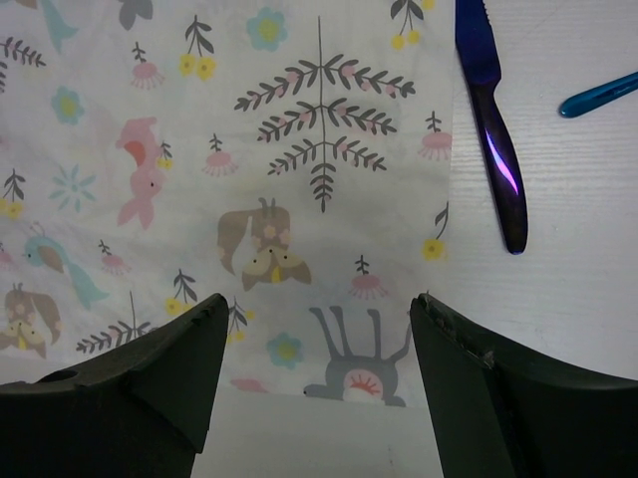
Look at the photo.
[request] Give the pixel coordinates of the placemat.
[reply] (299, 149)
[request] Camera-to-point at (320, 187) range? Use millimetres.
[reply] Approximately 251 mm.
[request] How far is the point at (186, 368) from me, looking through this camera? Use millimetres.
[reply] The point at (186, 368) sits about 104 mm away.
